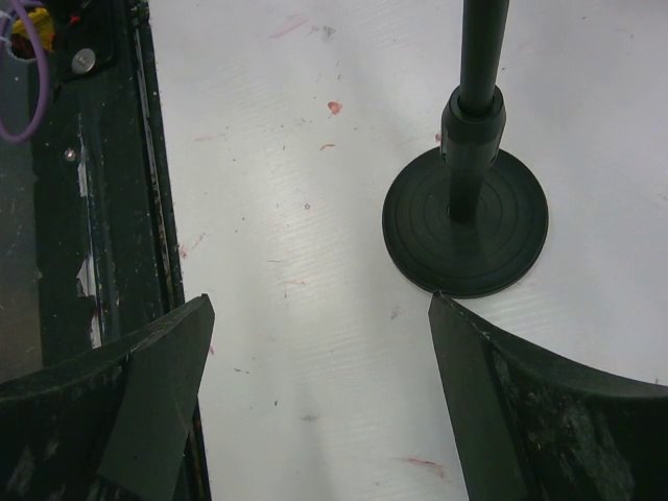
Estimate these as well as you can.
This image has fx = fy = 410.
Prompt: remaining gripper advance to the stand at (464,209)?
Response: 10.1cm.

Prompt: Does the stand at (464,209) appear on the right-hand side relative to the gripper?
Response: Yep

